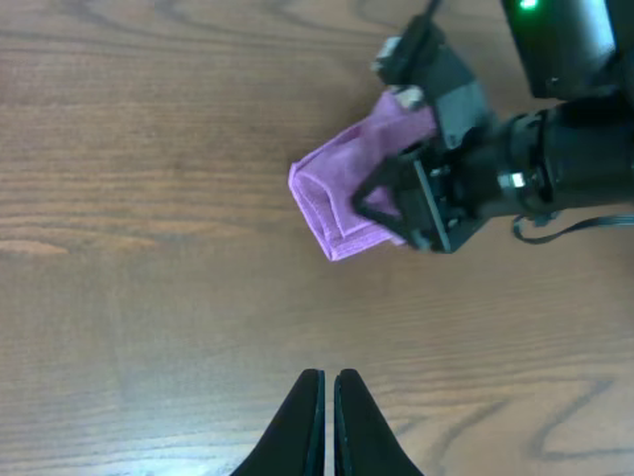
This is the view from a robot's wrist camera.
Of the spot at pixel (275, 259) and the spot at pixel (560, 189), the camera is closer to the spot at pixel (560, 189).
Of the spot at pixel (330, 123) and the spot at pixel (311, 398), the camera is closer to the spot at pixel (311, 398).
Of the spot at pixel (250, 340) and the spot at pixel (198, 79), the camera is closer to the spot at pixel (250, 340).
In camera coordinates, the spot at pixel (357, 307) has a depth of 0.385 m.
The straight-line distance between the spot at pixel (311, 398) and the spot at pixel (275, 259) is 0.312 m.
